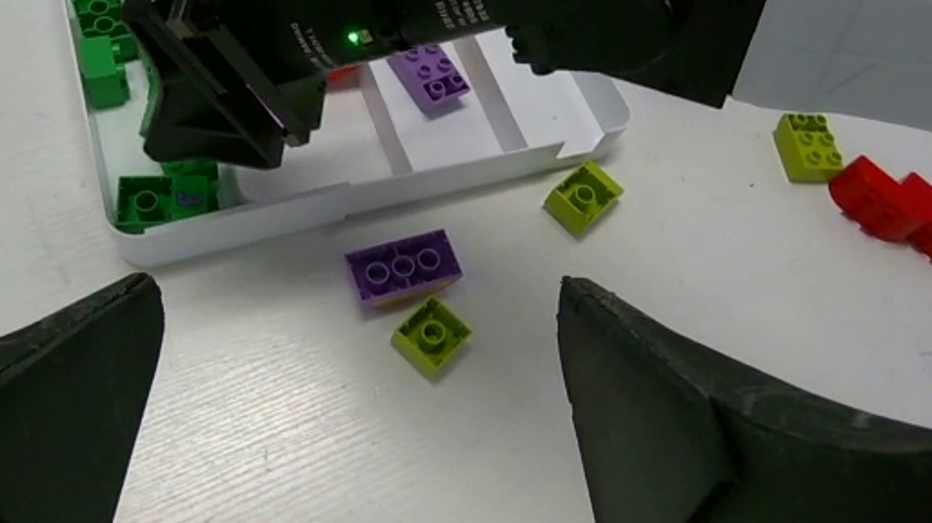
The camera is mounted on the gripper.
Question: From this photo, how wide is the small green plastic brick at 580,200? (Unit: centimeters) Roughly is fine. Just the number.
Answer: 4

Question: What's the real length of the purple brick at 409,267, longest dimension? (Unit: centimeters) Roughly is fine. Just the number.
Answer: 6

Question: Ignore everything else; how wide is the small yellow-green square plastic brick at 435,333? (Unit: centimeters) Roughly is fine. Just the number.
Answer: 4

Question: Depth reading at the small green plastic brick at 580,200? (Unit: centimeters) Roughly is fine. Just the number.
Answer: 46

